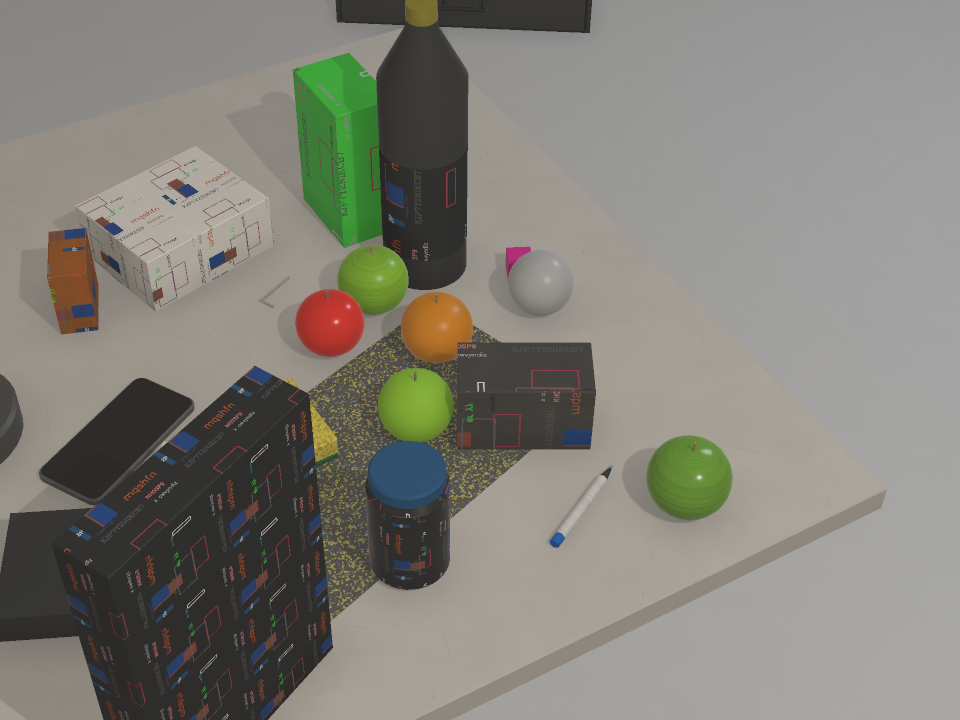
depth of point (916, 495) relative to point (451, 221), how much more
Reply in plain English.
Something like 0.76 meters.

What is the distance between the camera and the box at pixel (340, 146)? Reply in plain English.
1.49 meters from the camera.

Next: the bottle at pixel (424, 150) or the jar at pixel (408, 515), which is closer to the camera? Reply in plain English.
The jar is closer.

